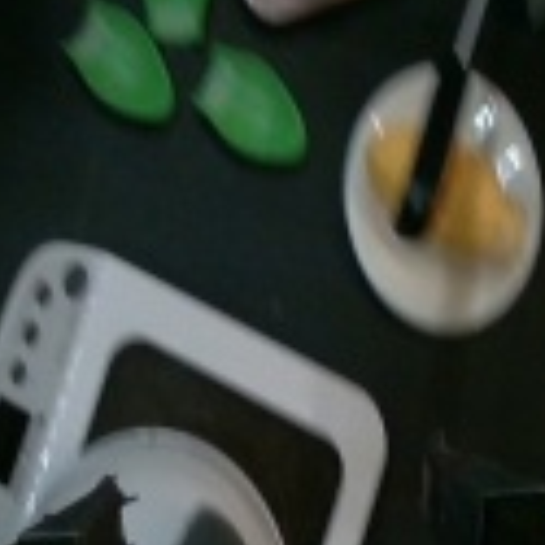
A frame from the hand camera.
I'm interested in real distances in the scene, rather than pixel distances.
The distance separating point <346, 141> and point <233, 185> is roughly 5.9 centimetres.
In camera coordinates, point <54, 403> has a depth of 30.1 centimetres.
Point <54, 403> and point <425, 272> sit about 18.2 centimetres from each other.
